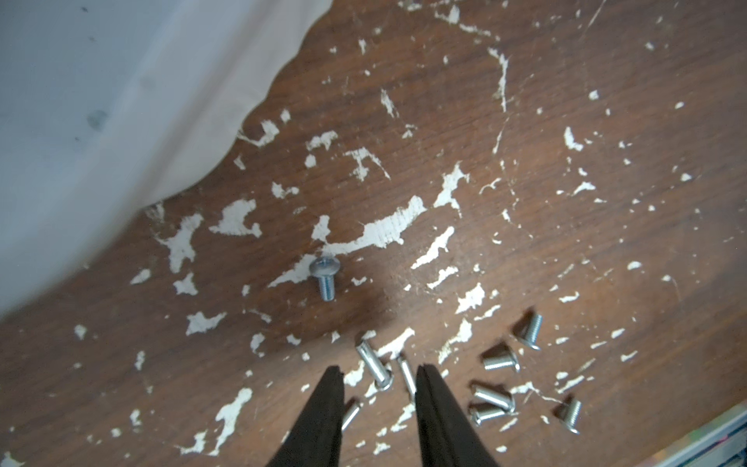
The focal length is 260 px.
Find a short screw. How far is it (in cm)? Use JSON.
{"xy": [382, 375], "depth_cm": 11.5}
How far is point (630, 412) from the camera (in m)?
0.17
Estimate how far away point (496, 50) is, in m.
0.10
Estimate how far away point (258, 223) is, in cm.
9.7
